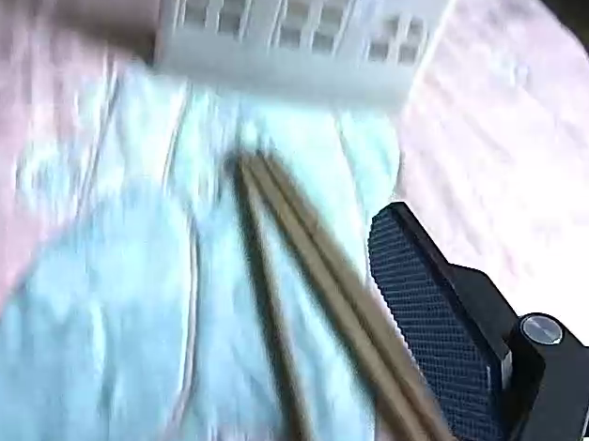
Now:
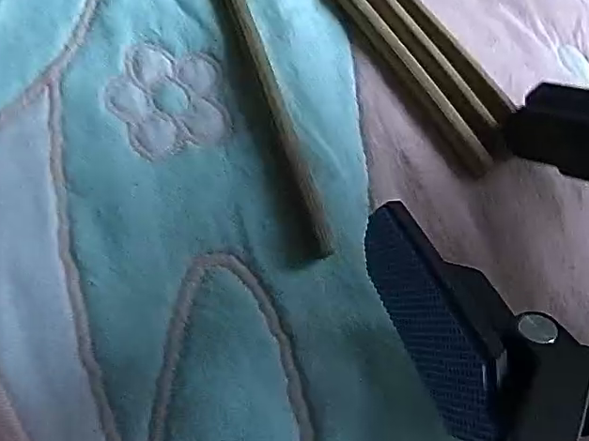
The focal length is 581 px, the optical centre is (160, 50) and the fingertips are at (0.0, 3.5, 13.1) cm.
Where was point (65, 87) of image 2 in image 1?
out of view
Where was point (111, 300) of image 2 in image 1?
out of view
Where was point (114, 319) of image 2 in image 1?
out of view
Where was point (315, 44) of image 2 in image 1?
[348, 423]
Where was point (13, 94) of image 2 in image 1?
out of view
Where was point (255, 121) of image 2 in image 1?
out of view
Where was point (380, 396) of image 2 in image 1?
out of view
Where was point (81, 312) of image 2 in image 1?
out of view
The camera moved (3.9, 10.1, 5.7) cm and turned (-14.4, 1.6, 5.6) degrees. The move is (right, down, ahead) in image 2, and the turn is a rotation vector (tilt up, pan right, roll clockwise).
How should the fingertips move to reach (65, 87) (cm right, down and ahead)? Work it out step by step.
In image 1: out of view, so can't triangulate
Depth ≈ 16.9 cm
Right of the camera = (x − centre x) × depth ÷ focal length = (65 − 160) × 16.9 ÷ 581 = -2.8 cm
Down from the camera = (y − centre y) × depth ÷ focal length = (87 − 50) × 16.9 ÷ 581 = 1.1 cm
From the fingertips = (right, down, depth) − fingertips = (-2.8, 1.1, 16.9) − (0.0, 3.5, 13.1) = (-2.8, -2.4, 3.8) cm
Between the fingers? no
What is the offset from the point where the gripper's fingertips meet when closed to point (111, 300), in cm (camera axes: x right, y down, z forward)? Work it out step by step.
In image 1: out of view, so can't triangulate
Depth ≈ 13.0 cm
Right of the camera ≈ -1.2 cm
Down from the camera ≈ 6.0 cm
From the fingertips = (right, down, depth) − fingertips = (-1.2, 6.0, 13.0) − (0.0, 3.5, 13.1) = (-1.2, 2.5, -0.1) cm
Between the fingers? no
